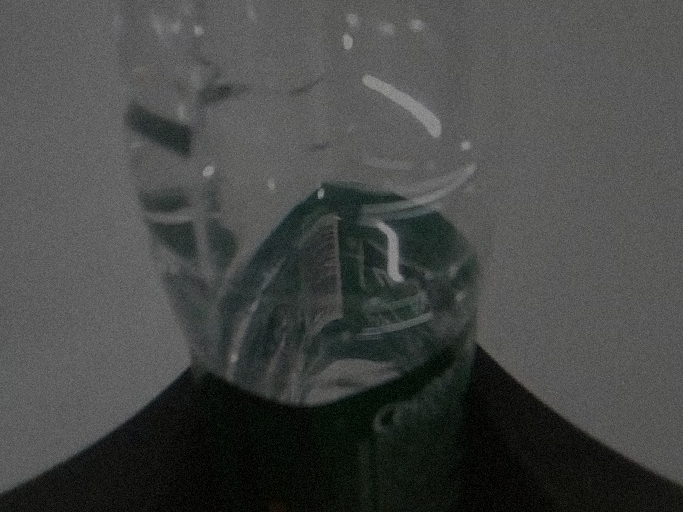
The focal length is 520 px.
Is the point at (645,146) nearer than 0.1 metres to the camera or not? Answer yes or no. No
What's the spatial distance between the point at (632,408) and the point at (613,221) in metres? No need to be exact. 0.09 metres
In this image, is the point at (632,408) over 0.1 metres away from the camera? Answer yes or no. Yes
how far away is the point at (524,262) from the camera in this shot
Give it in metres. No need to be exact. 0.25 metres
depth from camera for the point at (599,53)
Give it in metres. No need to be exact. 0.25 metres
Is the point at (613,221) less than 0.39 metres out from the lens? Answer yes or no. Yes
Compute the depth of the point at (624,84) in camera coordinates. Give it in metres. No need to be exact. 0.25 metres
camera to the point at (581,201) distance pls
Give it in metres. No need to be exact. 0.25 metres
